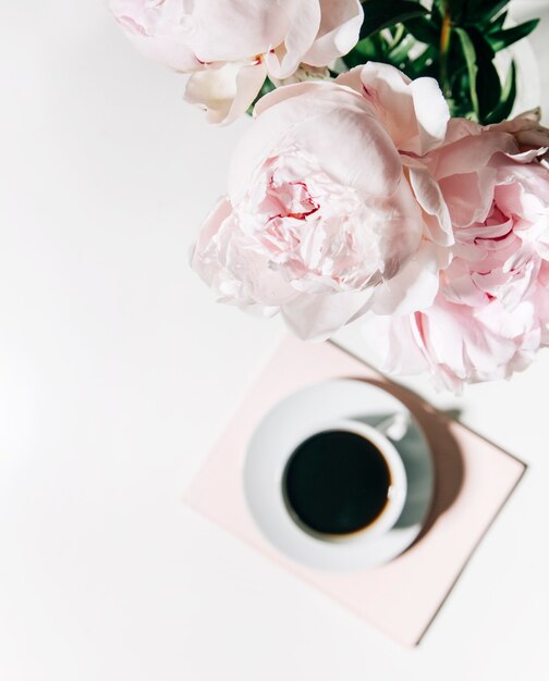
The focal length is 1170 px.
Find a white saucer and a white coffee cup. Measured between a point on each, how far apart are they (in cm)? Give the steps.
White saucer: at (306, 421), depth ≈ 94.6 cm
White coffee cup: at (391, 492), depth ≈ 92.1 cm
Difference in the image plane ≈ 8.5 cm
Depth difference = 94.6 - 92.1 = 2.5 cm
Straight-line distance = √(difference in the image plane² + depth difference²) = √(8.5² + 2.5²) = 8.9 cm
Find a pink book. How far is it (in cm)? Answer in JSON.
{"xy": [446, 521], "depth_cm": 93.7}
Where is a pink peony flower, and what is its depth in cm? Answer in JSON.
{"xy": [329, 207], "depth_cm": 54.1}
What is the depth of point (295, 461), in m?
0.938
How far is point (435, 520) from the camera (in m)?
0.939
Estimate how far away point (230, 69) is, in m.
0.569
